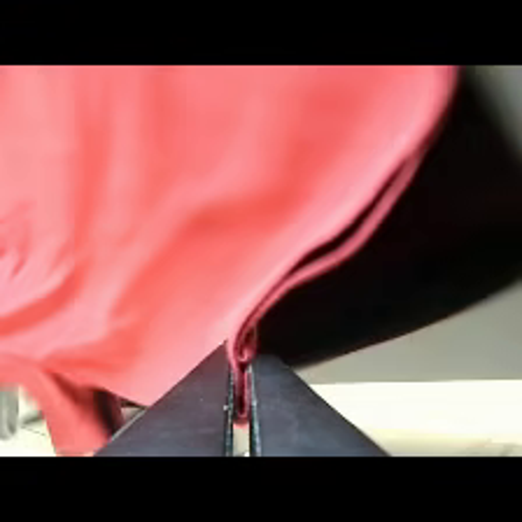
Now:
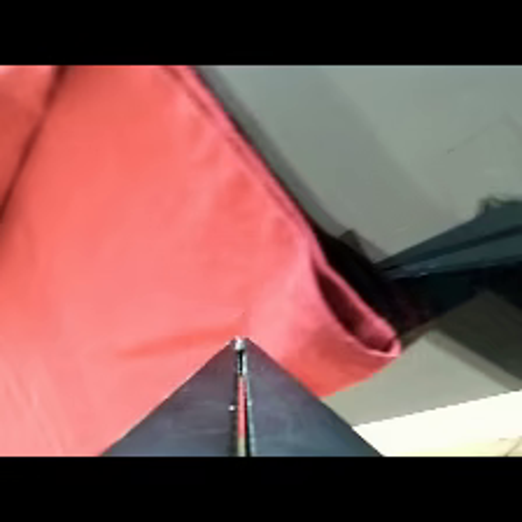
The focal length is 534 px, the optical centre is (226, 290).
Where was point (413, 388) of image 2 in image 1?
out of view
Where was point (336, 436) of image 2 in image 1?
on the gripper
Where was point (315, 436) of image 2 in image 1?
on the gripper
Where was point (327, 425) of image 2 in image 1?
on the gripper
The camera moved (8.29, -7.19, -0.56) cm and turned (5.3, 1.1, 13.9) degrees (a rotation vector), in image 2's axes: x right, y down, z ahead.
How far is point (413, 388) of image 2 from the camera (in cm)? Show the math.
Match in image 1: out of view, so can't triangulate
Depth ≈ 15.9 cm
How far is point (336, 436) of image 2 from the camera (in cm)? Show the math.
Match in image 1: it moves with the camera, so can't triangulate
Depth ≈ 10.4 cm
